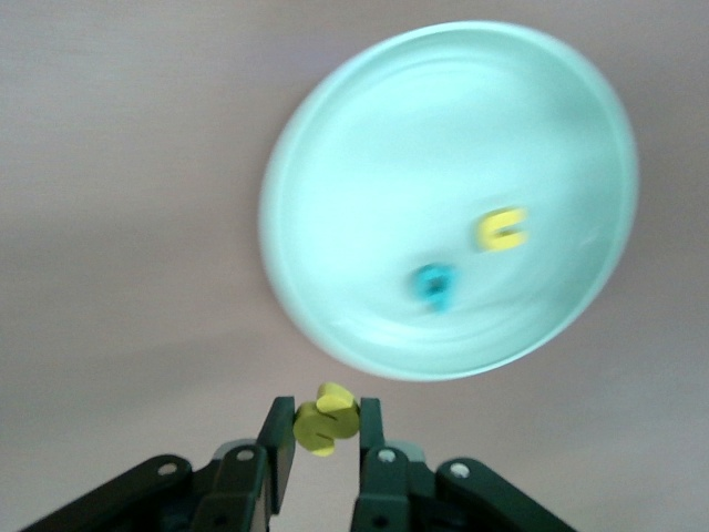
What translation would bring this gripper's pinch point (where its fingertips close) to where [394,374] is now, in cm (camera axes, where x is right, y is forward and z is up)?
(3.4, 10.3, -0.6)

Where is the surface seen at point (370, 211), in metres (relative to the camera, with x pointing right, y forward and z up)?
(0.008, 0.246, 0.032)

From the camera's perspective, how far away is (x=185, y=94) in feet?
0.716

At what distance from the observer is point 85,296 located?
25.9 cm

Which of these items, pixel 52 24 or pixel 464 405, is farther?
pixel 464 405

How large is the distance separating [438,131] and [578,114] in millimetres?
72

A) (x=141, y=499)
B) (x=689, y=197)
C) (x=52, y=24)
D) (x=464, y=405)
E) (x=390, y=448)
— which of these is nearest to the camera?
(x=141, y=499)

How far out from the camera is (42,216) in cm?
23.8

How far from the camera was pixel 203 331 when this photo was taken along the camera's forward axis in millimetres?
274

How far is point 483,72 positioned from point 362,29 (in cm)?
6.5

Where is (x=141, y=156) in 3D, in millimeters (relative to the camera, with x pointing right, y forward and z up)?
(-116, 229, 60)

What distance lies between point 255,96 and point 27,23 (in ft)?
0.356

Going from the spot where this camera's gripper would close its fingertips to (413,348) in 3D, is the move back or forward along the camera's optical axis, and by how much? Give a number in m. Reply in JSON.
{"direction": "forward", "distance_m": 0.113}

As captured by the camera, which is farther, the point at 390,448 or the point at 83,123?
the point at 83,123

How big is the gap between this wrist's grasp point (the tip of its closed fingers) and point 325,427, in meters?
0.016

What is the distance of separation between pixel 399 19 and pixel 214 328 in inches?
8.15

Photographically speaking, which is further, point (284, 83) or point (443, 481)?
point (284, 83)

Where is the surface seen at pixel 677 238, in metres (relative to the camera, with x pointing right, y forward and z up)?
(0.204, 0.270, 0.018)

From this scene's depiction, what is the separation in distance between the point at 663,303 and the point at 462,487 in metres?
0.263

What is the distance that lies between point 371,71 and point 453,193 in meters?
0.081

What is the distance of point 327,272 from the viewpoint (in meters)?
0.256

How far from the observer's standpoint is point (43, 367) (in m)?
0.276

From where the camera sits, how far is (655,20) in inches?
8.64

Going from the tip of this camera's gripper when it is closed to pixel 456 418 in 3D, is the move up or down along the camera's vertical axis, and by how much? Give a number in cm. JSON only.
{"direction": "down", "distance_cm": 5.2}

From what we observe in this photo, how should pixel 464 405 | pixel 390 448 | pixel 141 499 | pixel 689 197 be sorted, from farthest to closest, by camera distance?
pixel 464 405, pixel 689 197, pixel 390 448, pixel 141 499

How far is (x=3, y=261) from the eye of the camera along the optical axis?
24.6 centimetres

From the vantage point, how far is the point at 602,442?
0.339 metres
